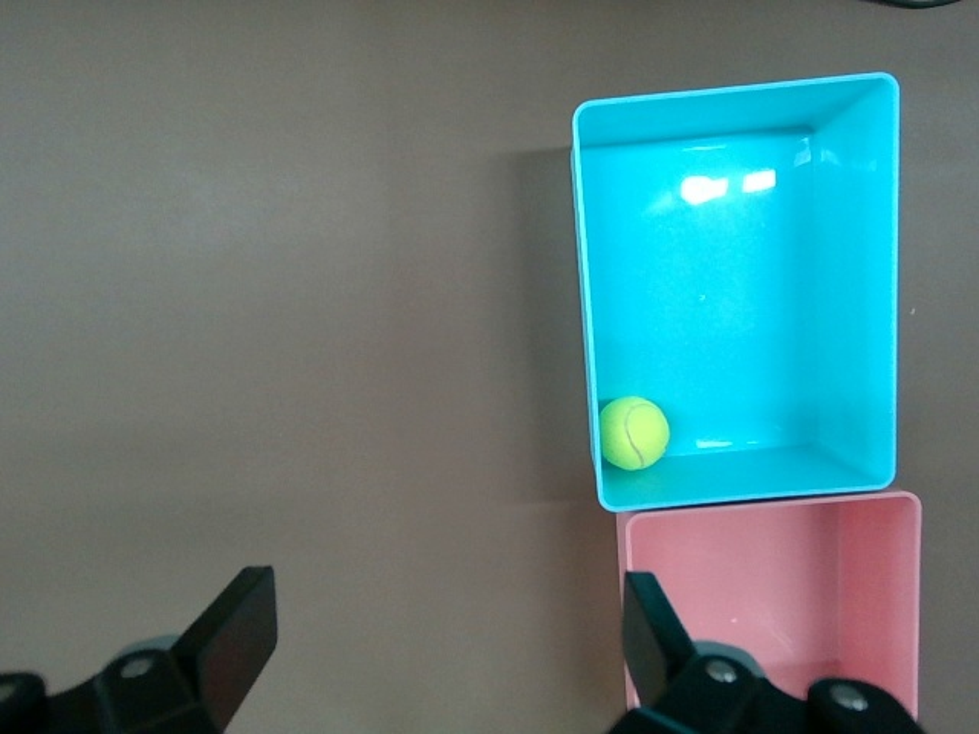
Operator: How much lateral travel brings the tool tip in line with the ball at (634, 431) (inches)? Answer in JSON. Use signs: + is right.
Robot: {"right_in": 5.4}
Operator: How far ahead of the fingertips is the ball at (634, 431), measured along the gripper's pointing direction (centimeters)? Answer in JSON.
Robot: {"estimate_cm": 34.7}
